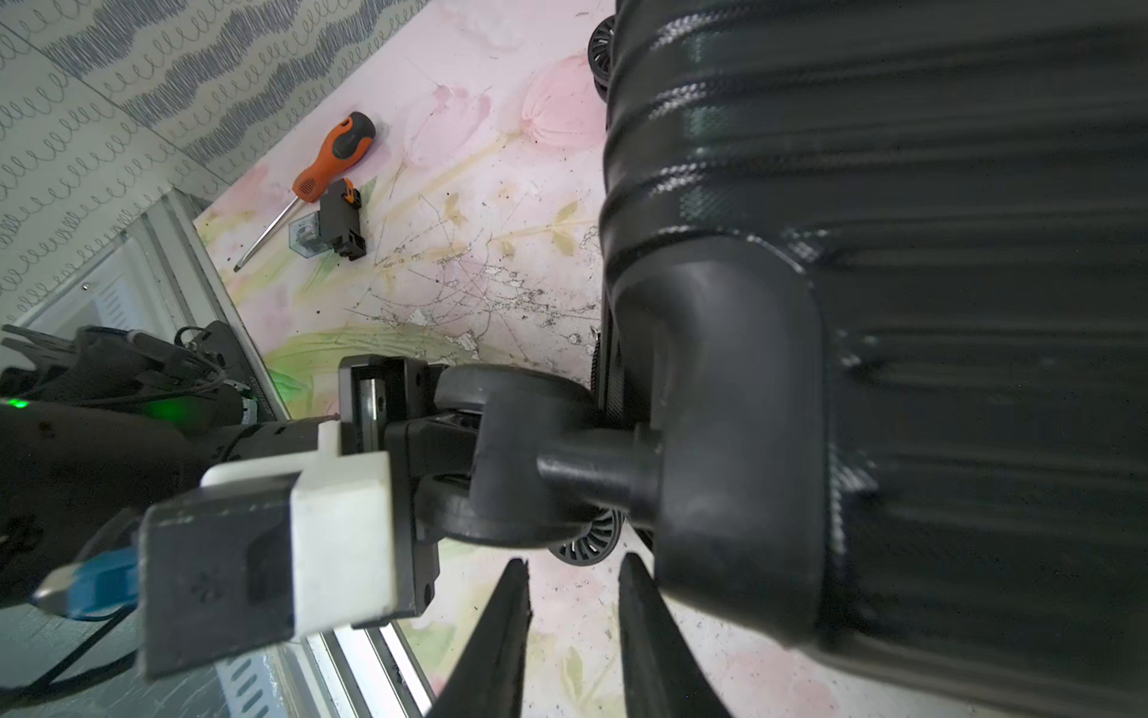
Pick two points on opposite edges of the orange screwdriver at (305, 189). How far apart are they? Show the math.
Physical span ≈ 20.0 cm
Edge pixels: (235, 271), (368, 118)
Apparent span = √((368 - 235)² + (271 - 118)²) = 203 px
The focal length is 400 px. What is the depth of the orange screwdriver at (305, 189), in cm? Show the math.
Distance = focal length · physical span / apparent span = 400 · 20.0 / 203 = 39.4 cm
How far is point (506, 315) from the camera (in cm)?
33.6
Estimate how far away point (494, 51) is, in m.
0.429
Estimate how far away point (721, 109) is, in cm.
8.9
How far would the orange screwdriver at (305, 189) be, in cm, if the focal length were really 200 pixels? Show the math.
Distance = focal length · physical span / apparent span = 200 · 20.0 / 203 = 19.7 cm
